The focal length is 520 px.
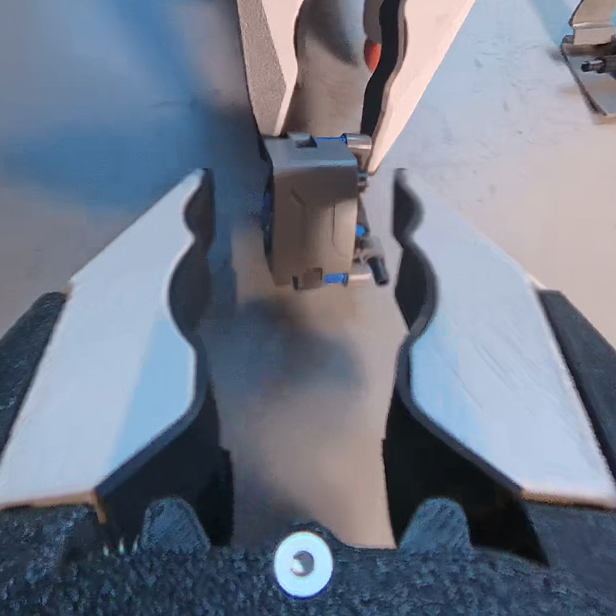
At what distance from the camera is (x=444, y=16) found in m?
0.140

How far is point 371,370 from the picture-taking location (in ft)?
0.554

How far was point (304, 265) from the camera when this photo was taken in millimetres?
152

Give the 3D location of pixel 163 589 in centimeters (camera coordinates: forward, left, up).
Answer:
(5.5, 1.4, -2.6)

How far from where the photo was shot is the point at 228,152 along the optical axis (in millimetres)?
178

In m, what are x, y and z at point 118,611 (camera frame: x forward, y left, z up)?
(0.053, 0.017, -0.027)

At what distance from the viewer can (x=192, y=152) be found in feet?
0.574

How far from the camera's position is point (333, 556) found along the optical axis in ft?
0.189

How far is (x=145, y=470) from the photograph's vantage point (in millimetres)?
69

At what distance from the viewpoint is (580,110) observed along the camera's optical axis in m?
0.215

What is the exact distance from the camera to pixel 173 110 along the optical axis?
0.177m
